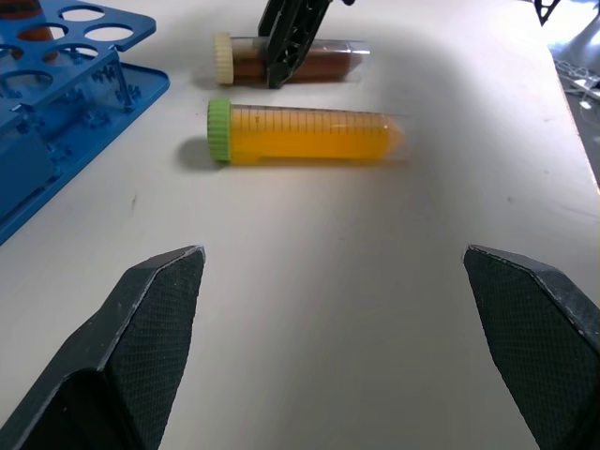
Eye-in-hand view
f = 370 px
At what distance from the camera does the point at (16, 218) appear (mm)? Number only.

173

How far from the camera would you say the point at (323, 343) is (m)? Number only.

0.146

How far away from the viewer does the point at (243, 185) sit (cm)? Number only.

20.7

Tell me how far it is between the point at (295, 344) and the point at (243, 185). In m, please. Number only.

0.097

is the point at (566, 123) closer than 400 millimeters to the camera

Yes

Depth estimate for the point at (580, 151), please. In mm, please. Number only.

253

